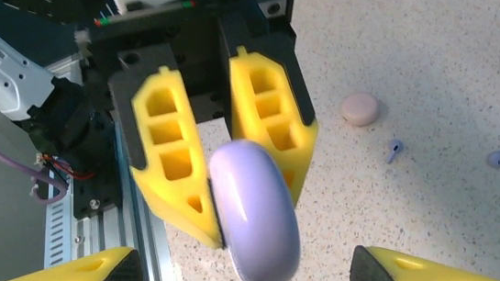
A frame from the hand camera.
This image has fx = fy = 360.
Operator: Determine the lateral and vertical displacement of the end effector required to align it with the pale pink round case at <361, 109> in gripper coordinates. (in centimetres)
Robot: Go 15.3 cm to the right and 10.9 cm down.
